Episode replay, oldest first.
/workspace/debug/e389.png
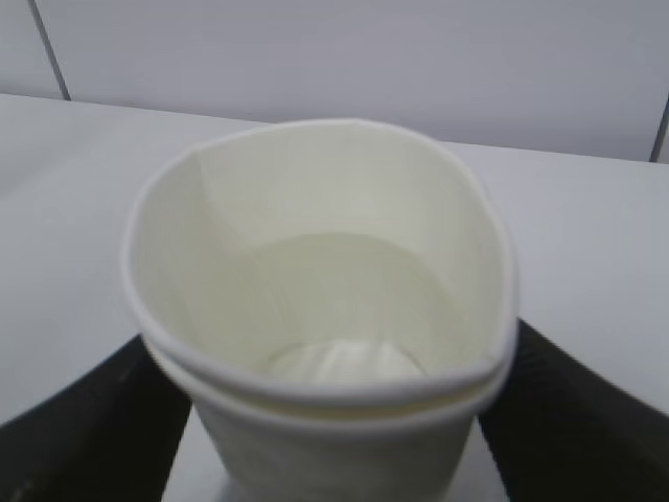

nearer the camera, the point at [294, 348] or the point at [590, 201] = The point at [294, 348].
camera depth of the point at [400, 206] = 5.1 inches.
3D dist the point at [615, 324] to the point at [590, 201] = 3.1 inches.
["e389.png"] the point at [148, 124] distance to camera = 13.8 inches.
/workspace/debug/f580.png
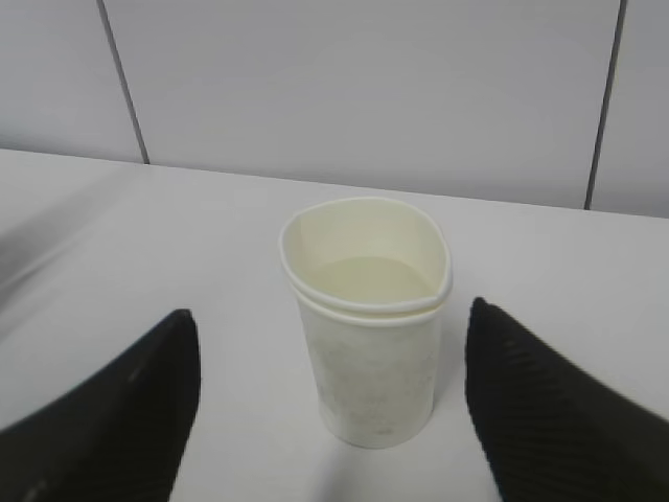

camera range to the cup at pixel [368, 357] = 7.2 inches.
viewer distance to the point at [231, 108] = 17.9 inches.
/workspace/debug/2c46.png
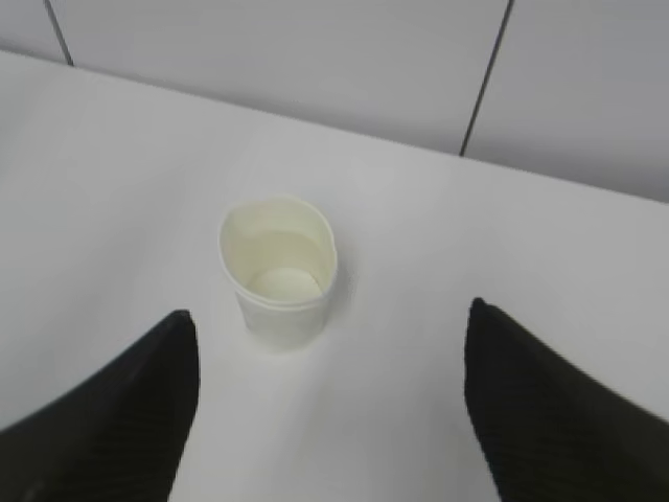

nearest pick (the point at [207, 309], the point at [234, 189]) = The point at [207, 309].
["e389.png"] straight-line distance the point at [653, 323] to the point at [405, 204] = 4.3 inches.
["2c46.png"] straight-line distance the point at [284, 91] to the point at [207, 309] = 8.9 inches.
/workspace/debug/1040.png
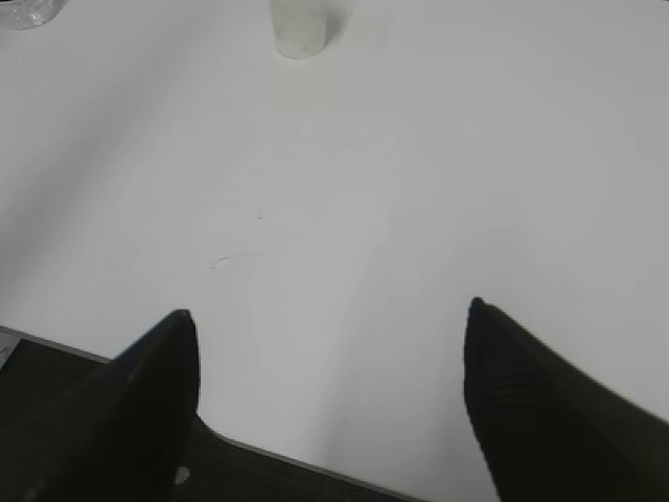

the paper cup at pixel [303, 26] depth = 19.7 inches.
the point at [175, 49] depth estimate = 21.1 inches.
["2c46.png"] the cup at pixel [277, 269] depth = 14.7 inches.
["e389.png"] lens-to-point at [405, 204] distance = 5.0 inches.
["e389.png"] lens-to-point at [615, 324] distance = 7.0 inches.
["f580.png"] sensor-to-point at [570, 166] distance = 14.6 inches.
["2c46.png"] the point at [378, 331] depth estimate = 13.8 inches.
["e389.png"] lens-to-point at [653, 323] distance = 7.0 inches.
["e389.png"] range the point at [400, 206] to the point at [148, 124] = 10.7 inches.
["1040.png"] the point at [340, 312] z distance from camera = 14.2 inches.
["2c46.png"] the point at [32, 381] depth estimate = 12.7 inches.
